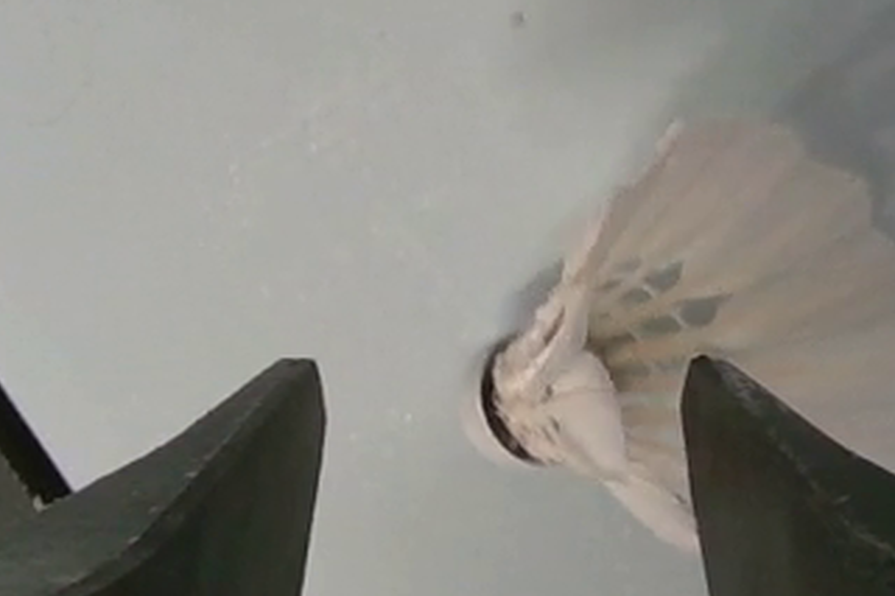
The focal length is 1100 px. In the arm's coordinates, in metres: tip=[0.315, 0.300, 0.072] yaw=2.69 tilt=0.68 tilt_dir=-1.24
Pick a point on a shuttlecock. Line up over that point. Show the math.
Shuttlecock: at (736, 309)
Going straight down, the gripper lands at: (571, 314)
Error right in the image ~ 0.022 m
Error up in the image ~ 0.001 m
Image right, in the arm's axes = (cos(yaw), sin(yaw)) = (cos(2.69), sin(2.69)) = (-0.900, 0.436)
Image up, in the arm's axes = (-sin(yaw), cos(yaw)) = (-0.436, -0.900)
Move = error right * image right + error up * image up = 0.022 * (-0.900, 0.436) + 0.001 * (-0.436, -0.900) = (-0.020, 0.009) m
New position = tip + move = (0.315, 0.300) + (-0.020, 0.009) = (0.295, 0.309) m
Length of the move = sqrt((-0.020)**2 + 0.009**2) = 0.022 m
Lined up to begin with (within 0.02 m)? 0.022 >= 0.02, so no
